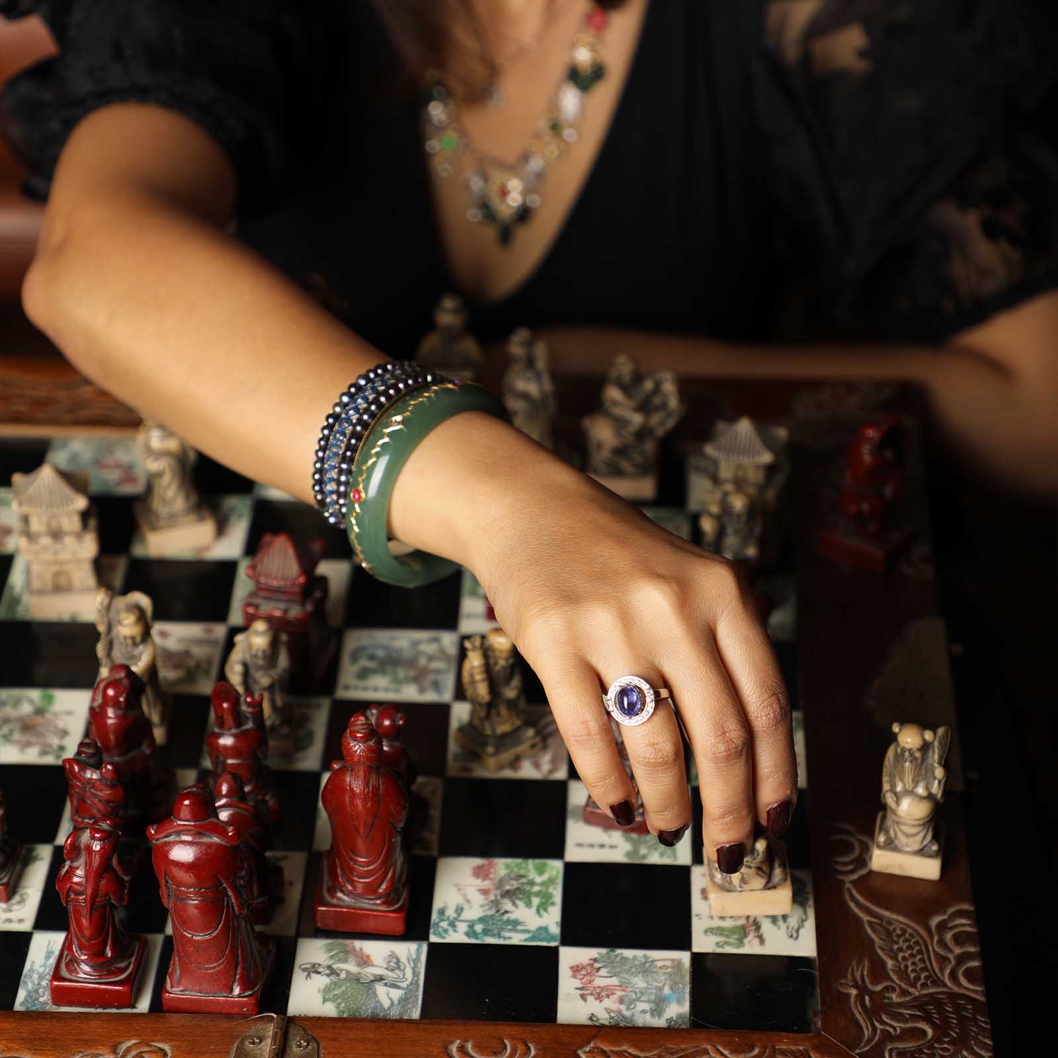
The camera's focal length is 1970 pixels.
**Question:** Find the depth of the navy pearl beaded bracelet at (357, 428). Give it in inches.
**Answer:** Looks like 26.3in.

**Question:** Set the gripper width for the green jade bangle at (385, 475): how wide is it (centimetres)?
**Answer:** Something like 6.7cm.

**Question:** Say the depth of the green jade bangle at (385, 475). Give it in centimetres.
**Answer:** About 66.0cm.

